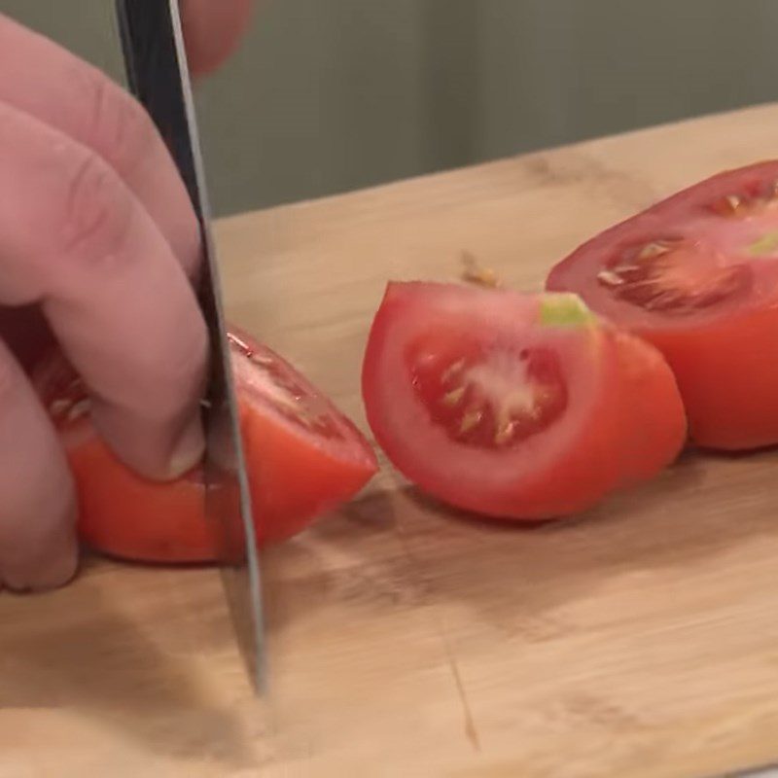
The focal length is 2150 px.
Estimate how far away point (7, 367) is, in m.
0.337
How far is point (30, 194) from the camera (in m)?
0.321
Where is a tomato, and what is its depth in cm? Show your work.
Pixel: (275, 460)
Endpoints: (77, 480), (369, 445)
Apparent size = sqrt((369 - 77)^2 + (480 - 445)^2) = 294 px
Actual size ≈ 4.9 cm
Distance = focal length * actual size / apparent size = 2150 * 4.9 / 294 = 35.8 cm
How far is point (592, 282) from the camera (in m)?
0.395
